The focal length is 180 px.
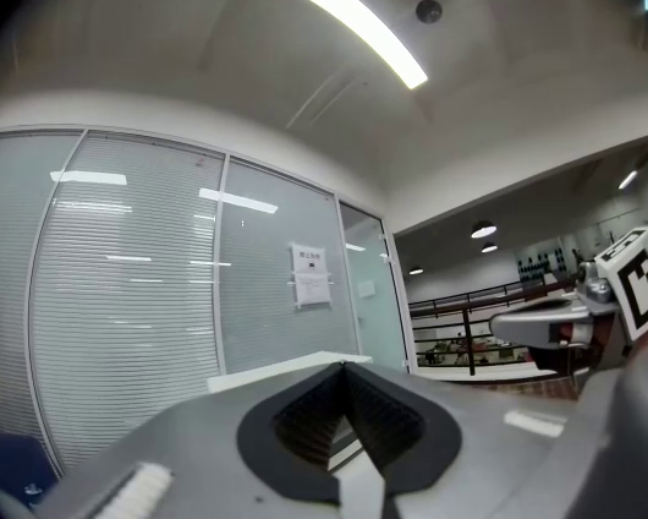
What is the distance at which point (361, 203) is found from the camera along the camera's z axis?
7.137ft

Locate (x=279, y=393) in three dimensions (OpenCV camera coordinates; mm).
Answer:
(-20, 57, 66)

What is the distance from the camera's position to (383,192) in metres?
2.689

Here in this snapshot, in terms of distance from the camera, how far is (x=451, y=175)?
73.90 inches

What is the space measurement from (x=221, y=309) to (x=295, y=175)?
1235 millimetres

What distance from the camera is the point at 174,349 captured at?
27.69 inches

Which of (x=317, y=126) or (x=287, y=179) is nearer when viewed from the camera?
(x=287, y=179)

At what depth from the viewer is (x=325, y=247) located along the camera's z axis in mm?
1582

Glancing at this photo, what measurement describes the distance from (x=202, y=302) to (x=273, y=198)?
899 millimetres

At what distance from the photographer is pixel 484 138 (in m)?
1.509

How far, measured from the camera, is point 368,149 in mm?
2781

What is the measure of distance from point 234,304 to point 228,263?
0.241m

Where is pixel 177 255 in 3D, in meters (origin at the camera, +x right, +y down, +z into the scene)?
(-0.789, -0.035, 0.858)

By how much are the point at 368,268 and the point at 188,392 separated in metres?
1.851

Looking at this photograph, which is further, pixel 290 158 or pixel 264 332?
pixel 290 158

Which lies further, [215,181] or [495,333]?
[215,181]

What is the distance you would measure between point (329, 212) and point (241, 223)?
0.869 m

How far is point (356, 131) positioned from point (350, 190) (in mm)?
1151

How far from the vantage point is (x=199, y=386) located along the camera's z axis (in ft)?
2.326

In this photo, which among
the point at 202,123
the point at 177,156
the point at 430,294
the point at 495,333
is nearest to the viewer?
the point at 495,333

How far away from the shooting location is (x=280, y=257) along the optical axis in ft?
4.170

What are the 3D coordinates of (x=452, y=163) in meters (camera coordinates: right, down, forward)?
(1.563, -1.218, 1.856)

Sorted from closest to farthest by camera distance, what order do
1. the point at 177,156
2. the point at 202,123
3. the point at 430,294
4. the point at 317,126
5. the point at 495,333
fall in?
the point at 495,333
the point at 177,156
the point at 202,123
the point at 317,126
the point at 430,294
